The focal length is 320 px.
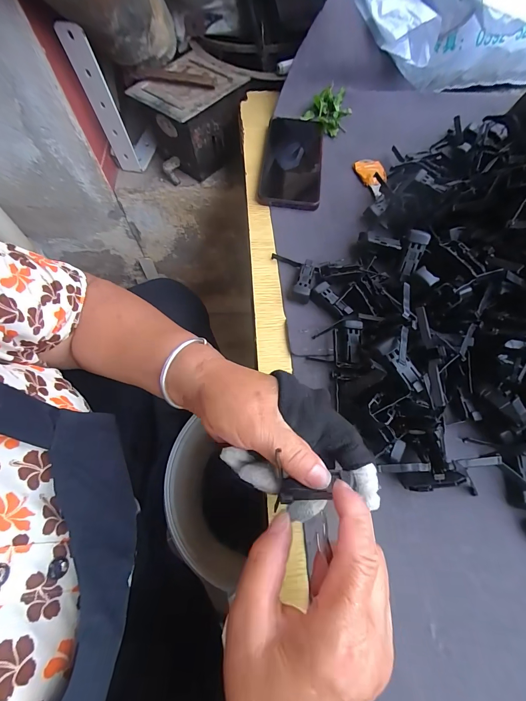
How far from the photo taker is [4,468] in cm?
20.4

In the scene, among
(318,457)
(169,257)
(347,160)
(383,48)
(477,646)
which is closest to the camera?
(318,457)

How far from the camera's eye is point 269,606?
16.2cm

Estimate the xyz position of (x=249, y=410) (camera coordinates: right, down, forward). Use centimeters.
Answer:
(-0.9, 3.8, 20.2)

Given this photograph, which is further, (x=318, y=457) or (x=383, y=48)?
(x=383, y=48)

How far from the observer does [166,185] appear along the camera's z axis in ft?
1.79

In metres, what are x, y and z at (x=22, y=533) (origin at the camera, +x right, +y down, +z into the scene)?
(-0.154, 0.117, 0.203)

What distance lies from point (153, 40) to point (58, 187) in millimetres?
261

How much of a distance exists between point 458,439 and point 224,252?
1.830 ft

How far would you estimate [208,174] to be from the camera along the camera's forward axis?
21.43 inches

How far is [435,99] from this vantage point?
1.636ft

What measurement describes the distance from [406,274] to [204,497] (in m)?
0.53

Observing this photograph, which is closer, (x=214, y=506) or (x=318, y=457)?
(x=318, y=457)

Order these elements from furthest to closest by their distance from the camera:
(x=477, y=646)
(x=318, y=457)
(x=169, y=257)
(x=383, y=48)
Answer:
(x=169, y=257)
(x=383, y=48)
(x=477, y=646)
(x=318, y=457)

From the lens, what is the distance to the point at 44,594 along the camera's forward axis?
20.2 cm

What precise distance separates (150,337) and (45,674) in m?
0.22

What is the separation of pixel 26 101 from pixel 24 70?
40 mm

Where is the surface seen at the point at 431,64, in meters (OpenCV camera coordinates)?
(0.291, -0.497, 0.551)

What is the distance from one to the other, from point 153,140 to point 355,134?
0.34 m

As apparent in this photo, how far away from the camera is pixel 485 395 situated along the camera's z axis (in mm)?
277

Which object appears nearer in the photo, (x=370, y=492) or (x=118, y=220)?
(x=370, y=492)

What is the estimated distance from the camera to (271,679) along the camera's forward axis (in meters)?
0.14

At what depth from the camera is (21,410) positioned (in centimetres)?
20.7
